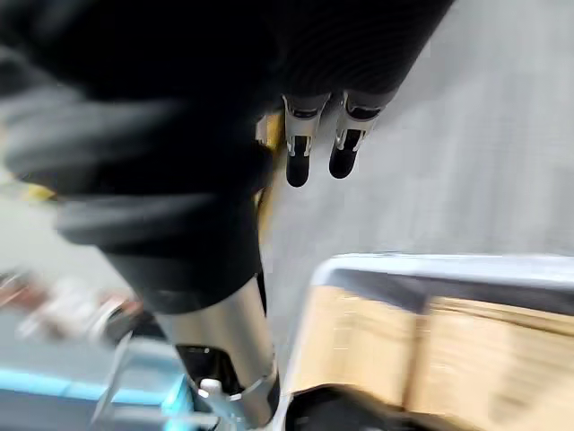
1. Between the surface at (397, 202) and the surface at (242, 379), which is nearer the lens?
the surface at (242, 379)
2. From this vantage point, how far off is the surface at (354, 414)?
~20.6 cm
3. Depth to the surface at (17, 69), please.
~5.0 cm
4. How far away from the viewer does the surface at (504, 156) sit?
~63.4 cm
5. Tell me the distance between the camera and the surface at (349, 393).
~23.6 cm
